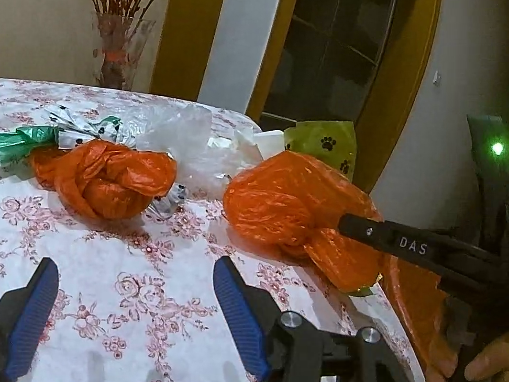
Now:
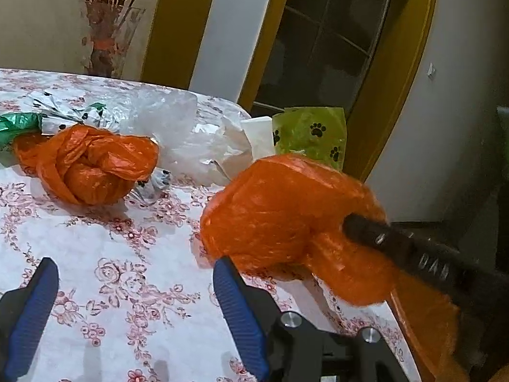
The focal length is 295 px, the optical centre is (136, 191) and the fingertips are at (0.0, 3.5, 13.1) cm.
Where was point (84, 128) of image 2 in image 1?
[102, 143]
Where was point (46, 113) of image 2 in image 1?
[63, 127]
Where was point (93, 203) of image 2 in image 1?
[112, 218]
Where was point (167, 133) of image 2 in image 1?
[183, 148]
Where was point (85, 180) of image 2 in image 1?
[104, 195]
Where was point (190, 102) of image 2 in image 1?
[205, 117]
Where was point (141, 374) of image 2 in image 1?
out of view
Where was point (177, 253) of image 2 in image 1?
[194, 267]
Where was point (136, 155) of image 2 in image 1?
[154, 171]
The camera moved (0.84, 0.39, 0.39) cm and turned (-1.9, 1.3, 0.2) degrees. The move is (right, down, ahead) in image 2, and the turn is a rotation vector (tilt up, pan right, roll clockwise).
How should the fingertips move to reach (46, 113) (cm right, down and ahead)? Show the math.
Same point in image 1: (63, 127)
Lens distortion: small
With the camera's turn undone = (63, 127) rotated by (1.9, -1.3, -0.2) degrees = (55, 117)
Disparity in x = 55 − 46 = 9 px, too small to triangulate
Estimated depth ≈ 25.2 cm
Right of the camera ≈ -8.2 cm
Down from the camera ≈ -7.0 cm
From the fingertips = (right, down, depth) − fingertips = (-8.2, -7.0, 25.2) − (0.0, 3.5, 13.1) = (-8.2, -10.5, 12.1) cm
Between the fingers? no
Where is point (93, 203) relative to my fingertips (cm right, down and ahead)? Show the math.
Same point in image 1: (112, 218)
Lens distortion: small
With the camera's turn undone = (112, 218) rotated by (1.9, -1.3, -0.2) degrees = (105, 208)
Disparity in x = 105 − 93 = 12 px
Pixels from centre = 105 − 136 = -31 px
Depth = (focal length × move right − pixels from centre × move ahead) / disparity = (295 × 0.84 − (-31) × 0.39) / 12 = (247.8 − (-12.09)) / 12 = 259.89 / 12 = 21.7 cm
Right of the camera = (x − centre x) × depth / focal length = (93 − 136) × 21.7 / 295 = -3.2 cm
Down from the camera = (y − centre y) × depth / focal length = (203 − 191) × 21.7 / 295 = 0.9 cm
From the fingertips = (right, down, depth) − fingertips = (-3.2, 0.9, 21.7) − (0.0, 3.5, 13.1) = (-3.2, -2.6, 8.6) cm
Between the fingers? no
